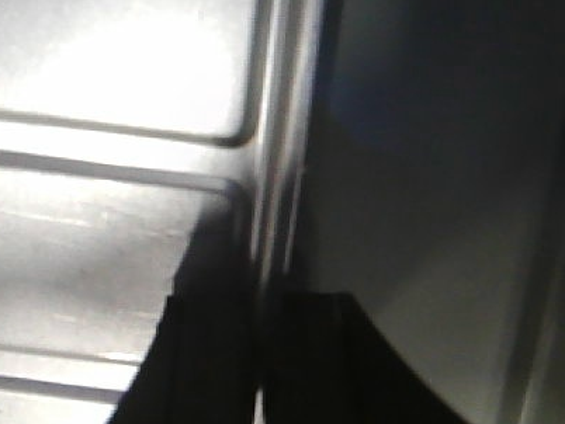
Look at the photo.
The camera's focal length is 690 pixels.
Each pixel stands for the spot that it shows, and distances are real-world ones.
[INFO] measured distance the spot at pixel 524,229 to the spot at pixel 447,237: 1.3 centimetres.
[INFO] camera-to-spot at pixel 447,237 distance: 12.5 centimetres.
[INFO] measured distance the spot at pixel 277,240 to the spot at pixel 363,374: 3.0 centimetres.
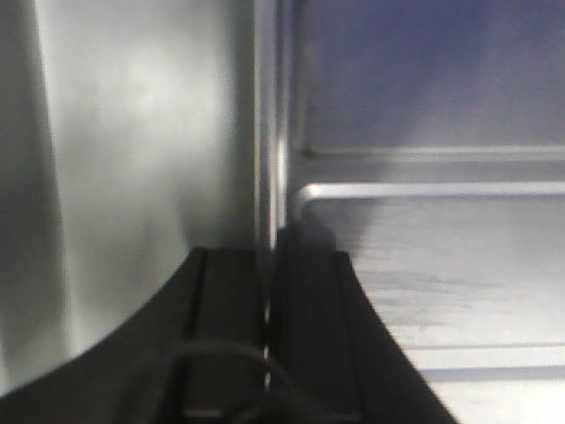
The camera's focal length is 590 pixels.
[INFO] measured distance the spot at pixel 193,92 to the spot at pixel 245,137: 1.4 centimetres.
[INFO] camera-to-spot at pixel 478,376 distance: 14.4 centimetres.
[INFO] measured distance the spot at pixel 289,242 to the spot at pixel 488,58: 5.2 centimetres.
